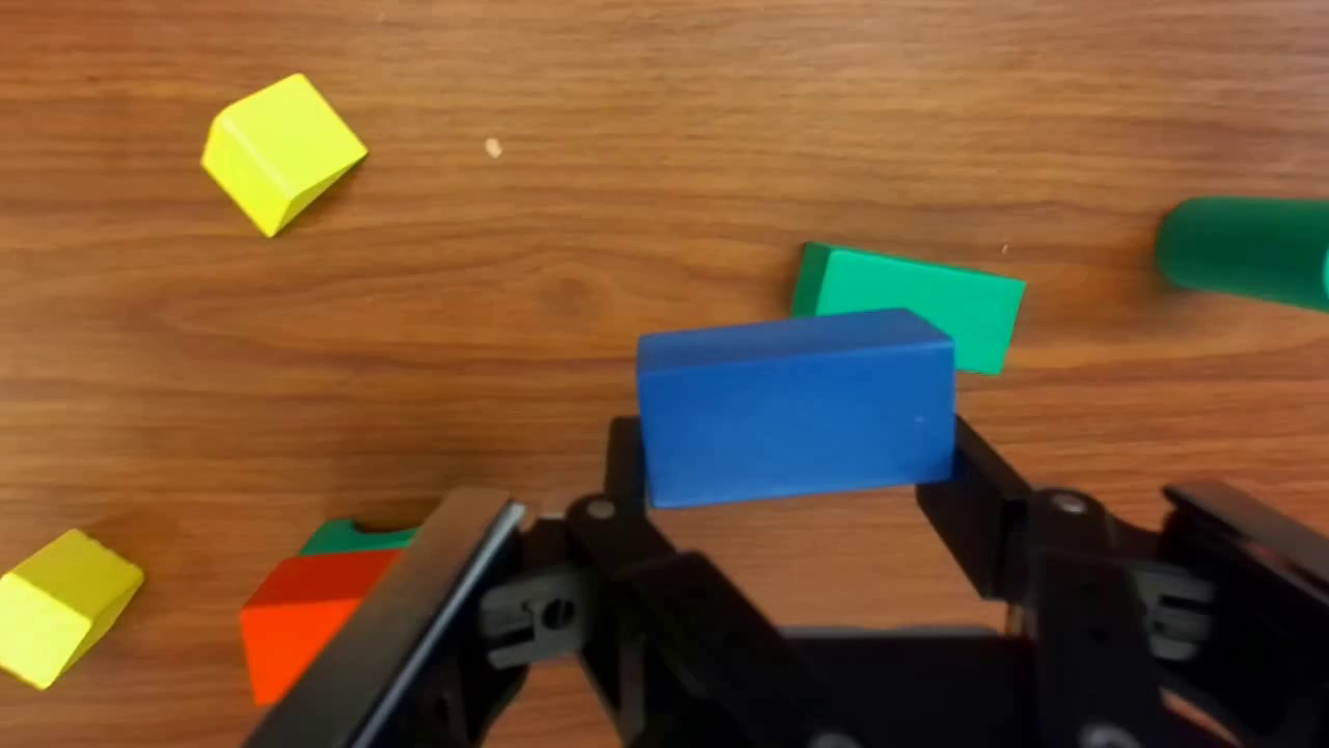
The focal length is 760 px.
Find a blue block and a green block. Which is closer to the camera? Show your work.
Blue block: at (797, 420), depth ≈ 15.7 cm
Green block: at (920, 286), depth ≈ 22.8 cm
Compare the depths: 15.7 < 22.8
Closer to the camera: blue block
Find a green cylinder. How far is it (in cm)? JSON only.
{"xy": [1240, 248], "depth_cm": 22.7}
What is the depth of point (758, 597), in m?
0.29
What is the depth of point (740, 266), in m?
0.26
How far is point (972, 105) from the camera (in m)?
0.25
